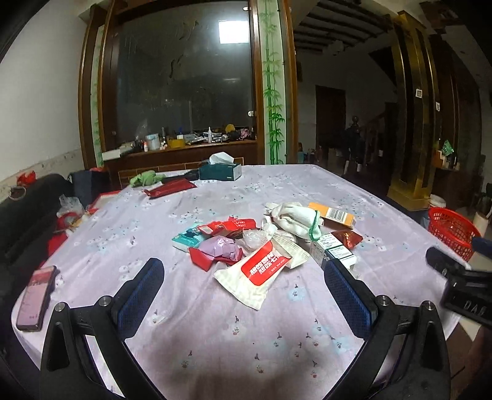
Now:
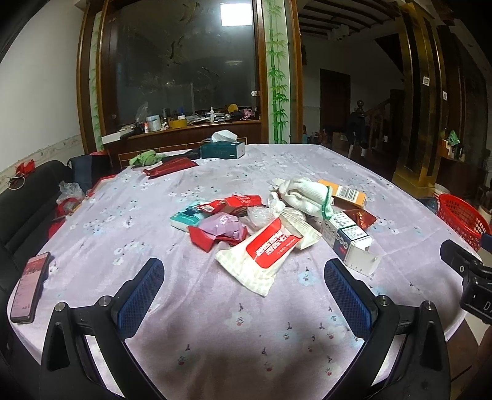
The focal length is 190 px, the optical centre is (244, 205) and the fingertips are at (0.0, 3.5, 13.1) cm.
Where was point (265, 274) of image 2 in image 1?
[258, 291]
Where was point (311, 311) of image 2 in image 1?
[299, 323]
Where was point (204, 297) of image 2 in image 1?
[204, 311]
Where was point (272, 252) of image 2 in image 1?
[264, 271]
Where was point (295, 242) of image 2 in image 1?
[285, 262]
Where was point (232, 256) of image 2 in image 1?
[228, 275]
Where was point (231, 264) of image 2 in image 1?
[227, 282]
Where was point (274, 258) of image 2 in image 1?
[266, 277]
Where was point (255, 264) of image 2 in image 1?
[249, 282]
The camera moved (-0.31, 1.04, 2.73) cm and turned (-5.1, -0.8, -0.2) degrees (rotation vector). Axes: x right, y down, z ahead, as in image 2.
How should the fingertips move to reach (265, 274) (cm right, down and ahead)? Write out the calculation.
Same point in image 1: (258, 291)
Lens distortion: small
Corrected for the turn = (258, 291) rotated by (5.1, 0.8, 0.2) degrees = (260, 271)
Disparity in x = 260 − 265 = -5 px, too small to triangulate
Estimated depth ≈ 19.2 cm
Right of the camera ≈ 2.2 cm
Down from the camera ≈ 7.5 cm
From the fingertips = (right, down, depth) − fingertips = (2.2, 7.5, 19.2) − (0.0, 3.5, 13.1) = (2.2, 4.0, 6.1) cm
Would closing now pinch that exact spot? no
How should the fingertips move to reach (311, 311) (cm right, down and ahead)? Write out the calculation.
Same point in image 1: (299, 323)
Lens distortion: too large to triangulate
Estimated depth ≈ 15.3 cm
Right of the camera ≈ 6.4 cm
Down from the camera ≈ 10.3 cm
From the fingertips = (right, down, depth) − fingertips = (6.4, 10.3, 15.3) − (0.0, 3.5, 13.1) = (6.4, 6.8, 2.2) cm
Would closing now pinch that exact spot? no
